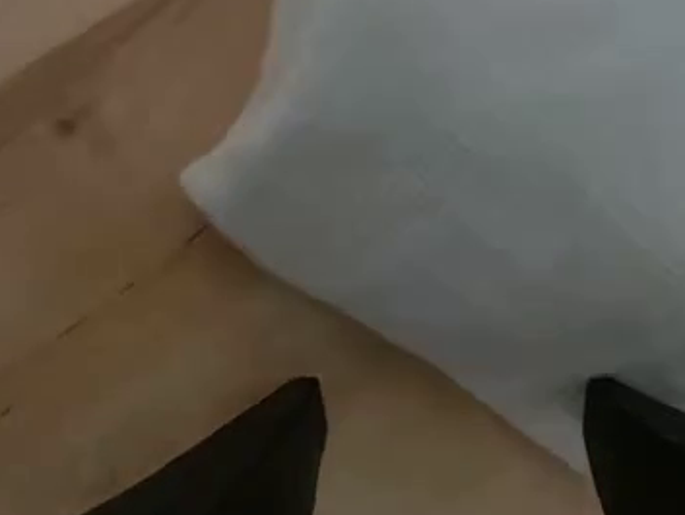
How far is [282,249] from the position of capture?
99 mm

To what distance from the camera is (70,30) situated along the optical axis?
96 millimetres

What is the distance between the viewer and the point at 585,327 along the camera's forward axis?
100 mm

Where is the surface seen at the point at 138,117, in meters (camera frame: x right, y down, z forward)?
(-0.030, -0.021, 0.099)

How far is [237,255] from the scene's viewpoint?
0.103 m

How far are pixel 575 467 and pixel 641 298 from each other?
0.132ft

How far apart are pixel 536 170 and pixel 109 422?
0.246 ft

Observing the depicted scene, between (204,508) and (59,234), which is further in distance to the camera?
(59,234)

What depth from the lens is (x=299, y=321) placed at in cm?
10.6

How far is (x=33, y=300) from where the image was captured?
0.094m

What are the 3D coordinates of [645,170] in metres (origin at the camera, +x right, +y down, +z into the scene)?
(0.047, -0.014, 0.094)

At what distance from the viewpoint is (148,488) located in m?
0.066

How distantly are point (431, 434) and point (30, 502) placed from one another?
6.5cm

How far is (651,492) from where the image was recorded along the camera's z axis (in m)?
0.076

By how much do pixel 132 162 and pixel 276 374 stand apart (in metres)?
0.040

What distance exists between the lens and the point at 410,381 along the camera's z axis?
11.2 centimetres

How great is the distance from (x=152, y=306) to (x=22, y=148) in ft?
0.093

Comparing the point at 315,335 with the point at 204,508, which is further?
the point at 315,335

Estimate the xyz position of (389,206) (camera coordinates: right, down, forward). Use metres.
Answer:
(0.007, -0.008, 0.096)

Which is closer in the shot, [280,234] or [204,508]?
[204,508]

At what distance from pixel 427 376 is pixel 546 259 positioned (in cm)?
3.2
